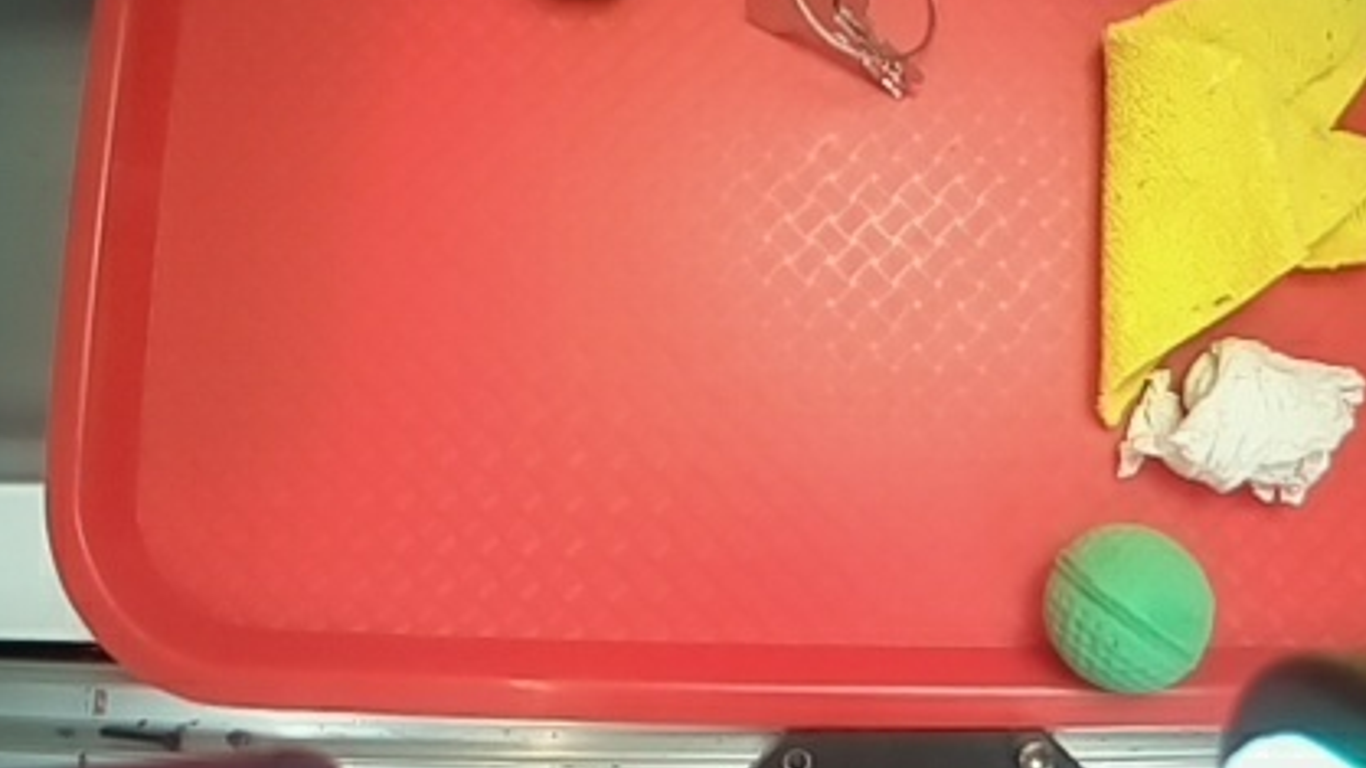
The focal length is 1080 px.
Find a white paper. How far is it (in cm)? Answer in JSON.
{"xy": [1246, 419], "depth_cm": 26.1}
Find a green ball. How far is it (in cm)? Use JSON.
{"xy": [1129, 606], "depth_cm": 24.4}
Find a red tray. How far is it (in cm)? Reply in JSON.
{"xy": [485, 400], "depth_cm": 28.7}
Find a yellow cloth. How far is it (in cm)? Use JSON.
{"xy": [1253, 138], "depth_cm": 26.5}
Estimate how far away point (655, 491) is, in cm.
28.5
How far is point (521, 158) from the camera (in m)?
0.293
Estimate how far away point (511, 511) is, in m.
0.285
